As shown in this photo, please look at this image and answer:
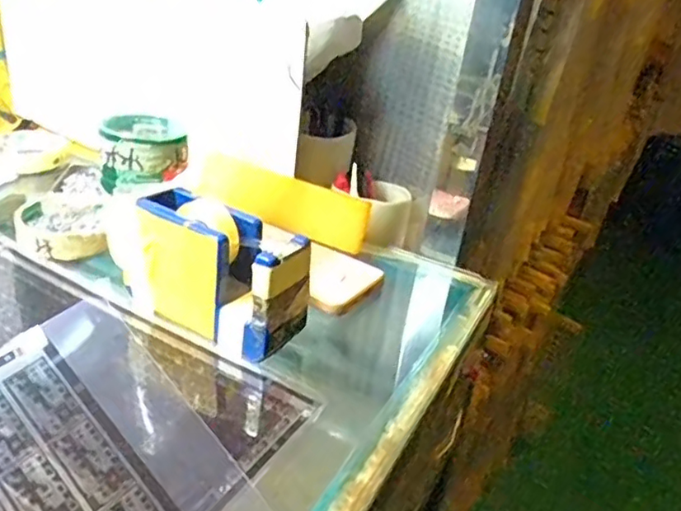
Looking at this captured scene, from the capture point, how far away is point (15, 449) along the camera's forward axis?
250 millimetres

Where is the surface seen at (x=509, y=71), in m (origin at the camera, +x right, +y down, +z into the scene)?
(0.147, -0.161, 0.528)

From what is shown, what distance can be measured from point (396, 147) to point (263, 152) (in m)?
0.15

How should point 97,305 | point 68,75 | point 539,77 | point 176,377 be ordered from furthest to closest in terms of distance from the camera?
point 68,75 > point 539,77 > point 97,305 > point 176,377

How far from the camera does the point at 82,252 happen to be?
0.49m

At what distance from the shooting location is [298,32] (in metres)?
0.54

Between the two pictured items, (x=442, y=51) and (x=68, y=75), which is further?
(x=68, y=75)

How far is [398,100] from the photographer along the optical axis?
24.84 inches

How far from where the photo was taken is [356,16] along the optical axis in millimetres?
589

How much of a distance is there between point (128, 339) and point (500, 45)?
0.35 meters

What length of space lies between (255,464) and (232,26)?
455 millimetres

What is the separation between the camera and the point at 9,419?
257 mm

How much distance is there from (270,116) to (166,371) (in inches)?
11.72

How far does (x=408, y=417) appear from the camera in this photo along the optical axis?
37.4cm

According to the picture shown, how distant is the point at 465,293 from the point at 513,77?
0.648 ft

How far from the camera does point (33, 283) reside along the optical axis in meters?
0.44

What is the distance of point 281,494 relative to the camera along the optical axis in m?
0.52

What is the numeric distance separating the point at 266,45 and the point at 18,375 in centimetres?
40.0

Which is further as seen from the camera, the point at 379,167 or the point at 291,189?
the point at 379,167

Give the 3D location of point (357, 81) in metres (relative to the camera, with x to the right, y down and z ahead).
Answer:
(0.018, -0.189, 0.655)

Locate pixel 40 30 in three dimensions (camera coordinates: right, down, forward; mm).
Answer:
(-354, -266, 713)

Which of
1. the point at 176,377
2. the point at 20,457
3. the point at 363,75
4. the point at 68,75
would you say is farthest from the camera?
the point at 68,75
